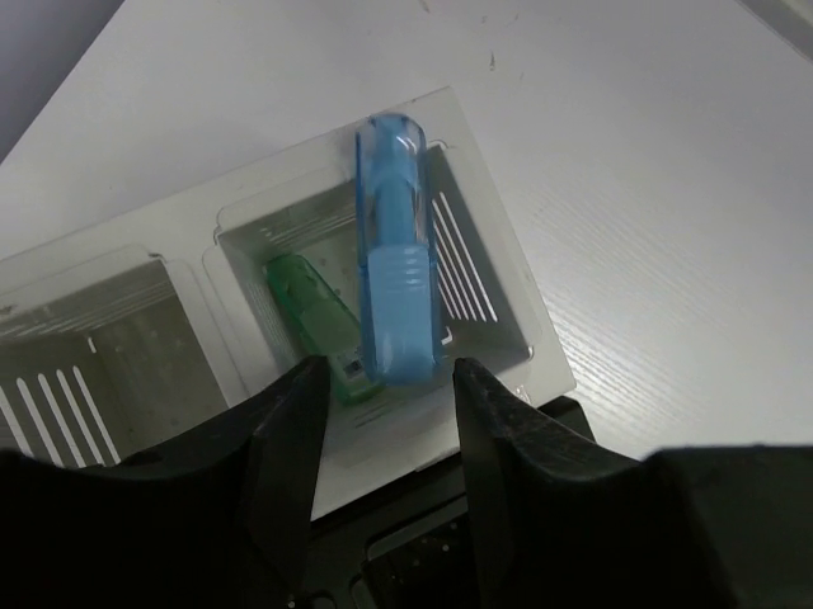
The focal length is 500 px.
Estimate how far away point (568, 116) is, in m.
0.29
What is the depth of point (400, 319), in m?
0.14
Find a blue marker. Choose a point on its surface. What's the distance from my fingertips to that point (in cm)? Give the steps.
Where the fingertips would meet: at (390, 366), depth ~ 14.9 cm
Blue marker: at (402, 349), depth ~ 13.6 cm
Ahead = object depth - fingertip depth = 13.6 - 14.9 = -1.3 cm
Right of the fingertips ~ 0.4 cm
Down from the fingertips ~ -0.6 cm
Distance = sqrt(ahead**2 + right**2 + down**2) = sqrt((-1.3)**2 + 0.4**2 + (-0.6)**2) = 1.5 cm
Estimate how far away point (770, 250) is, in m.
0.31
